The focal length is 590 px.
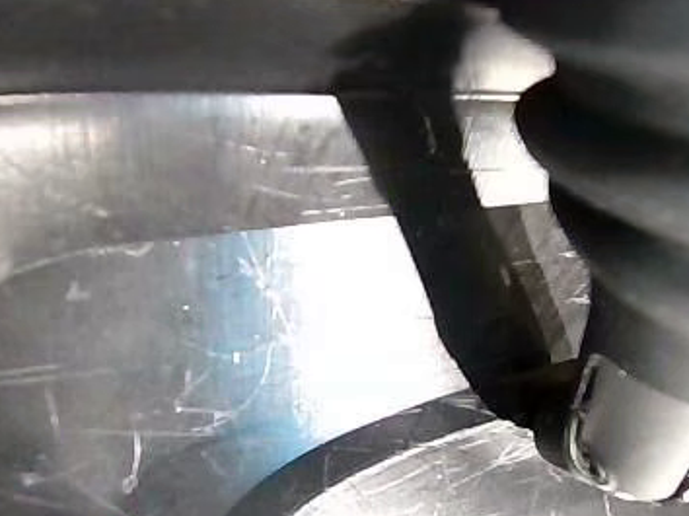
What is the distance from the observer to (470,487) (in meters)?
0.106

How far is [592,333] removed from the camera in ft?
0.236

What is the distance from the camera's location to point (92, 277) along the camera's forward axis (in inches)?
3.83

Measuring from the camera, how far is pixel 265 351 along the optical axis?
0.316 ft

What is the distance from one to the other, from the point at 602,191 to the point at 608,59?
1.2 centimetres

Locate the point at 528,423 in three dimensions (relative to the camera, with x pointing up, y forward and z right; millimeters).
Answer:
(-31, 104, 34)

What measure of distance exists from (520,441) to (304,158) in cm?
6.4

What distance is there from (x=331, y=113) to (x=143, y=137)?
0.028 meters

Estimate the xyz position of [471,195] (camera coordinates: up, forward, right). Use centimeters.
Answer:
(1.0, 9.8, 2.1)

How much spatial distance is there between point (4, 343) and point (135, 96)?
4.5 centimetres

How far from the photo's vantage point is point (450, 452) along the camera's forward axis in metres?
0.104

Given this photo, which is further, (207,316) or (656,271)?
(207,316)

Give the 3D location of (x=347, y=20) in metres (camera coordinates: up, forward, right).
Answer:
(0.029, 0.075, 0.001)

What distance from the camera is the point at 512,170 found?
3.88 inches

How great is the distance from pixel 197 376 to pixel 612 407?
0.063m

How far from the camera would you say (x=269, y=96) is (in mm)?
92

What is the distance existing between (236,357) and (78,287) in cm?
2.7

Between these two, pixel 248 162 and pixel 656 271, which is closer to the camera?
pixel 656 271

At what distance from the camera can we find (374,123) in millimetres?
94

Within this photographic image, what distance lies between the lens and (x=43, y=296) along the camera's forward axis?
0.098m

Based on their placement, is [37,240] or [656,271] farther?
[37,240]
